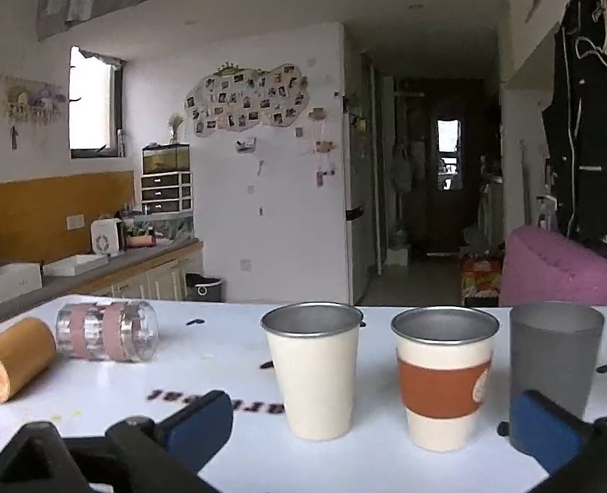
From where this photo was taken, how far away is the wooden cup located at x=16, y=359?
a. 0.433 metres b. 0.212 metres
a
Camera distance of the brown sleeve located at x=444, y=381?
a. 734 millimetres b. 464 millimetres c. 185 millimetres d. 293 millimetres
d
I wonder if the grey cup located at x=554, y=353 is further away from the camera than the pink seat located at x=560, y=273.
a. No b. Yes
a
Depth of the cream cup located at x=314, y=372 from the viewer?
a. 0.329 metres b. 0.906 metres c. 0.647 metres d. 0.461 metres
a
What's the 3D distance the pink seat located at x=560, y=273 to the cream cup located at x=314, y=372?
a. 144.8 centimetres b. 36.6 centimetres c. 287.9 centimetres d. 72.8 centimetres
d
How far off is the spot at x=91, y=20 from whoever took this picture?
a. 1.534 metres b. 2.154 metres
b
